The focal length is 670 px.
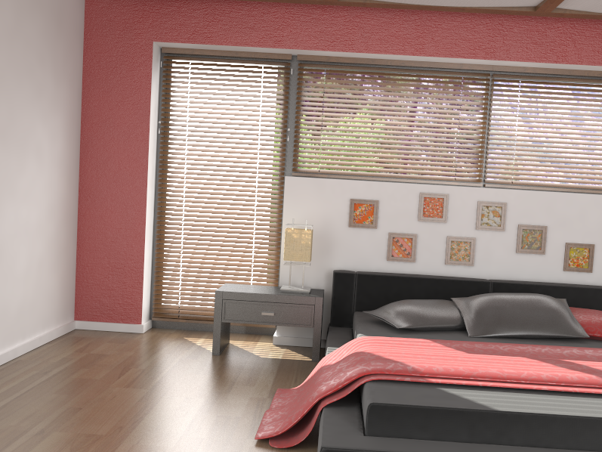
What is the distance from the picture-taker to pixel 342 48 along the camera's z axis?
478 centimetres

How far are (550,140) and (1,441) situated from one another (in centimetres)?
403

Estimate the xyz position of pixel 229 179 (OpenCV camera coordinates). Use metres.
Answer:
(-0.53, -0.35, 5.04)

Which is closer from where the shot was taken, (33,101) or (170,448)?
(170,448)

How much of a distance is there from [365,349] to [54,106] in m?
2.68

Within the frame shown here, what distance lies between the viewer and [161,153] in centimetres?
504

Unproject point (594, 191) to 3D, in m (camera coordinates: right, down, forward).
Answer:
(2.15, -0.25, 4.88)

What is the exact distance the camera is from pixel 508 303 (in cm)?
396

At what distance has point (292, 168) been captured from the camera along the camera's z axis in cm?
501

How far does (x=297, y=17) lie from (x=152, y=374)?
264 cm

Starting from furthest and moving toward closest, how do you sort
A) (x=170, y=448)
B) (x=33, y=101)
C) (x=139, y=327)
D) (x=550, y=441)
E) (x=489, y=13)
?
(x=139, y=327), (x=489, y=13), (x=33, y=101), (x=170, y=448), (x=550, y=441)

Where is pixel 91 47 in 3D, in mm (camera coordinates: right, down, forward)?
(-1499, -1274, 4876)

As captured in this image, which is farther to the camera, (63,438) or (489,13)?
(489,13)

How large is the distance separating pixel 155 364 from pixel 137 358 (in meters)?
0.18

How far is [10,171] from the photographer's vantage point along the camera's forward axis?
12.8 feet

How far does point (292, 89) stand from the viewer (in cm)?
502

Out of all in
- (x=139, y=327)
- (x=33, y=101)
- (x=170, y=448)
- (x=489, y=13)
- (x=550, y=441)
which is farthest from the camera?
(x=139, y=327)

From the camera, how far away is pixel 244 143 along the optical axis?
5.01m

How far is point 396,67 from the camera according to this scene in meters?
4.97

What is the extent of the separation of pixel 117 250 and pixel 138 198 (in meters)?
0.41

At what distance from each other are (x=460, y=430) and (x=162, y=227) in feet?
10.5

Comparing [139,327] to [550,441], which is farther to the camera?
[139,327]

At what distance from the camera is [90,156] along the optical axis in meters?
4.90
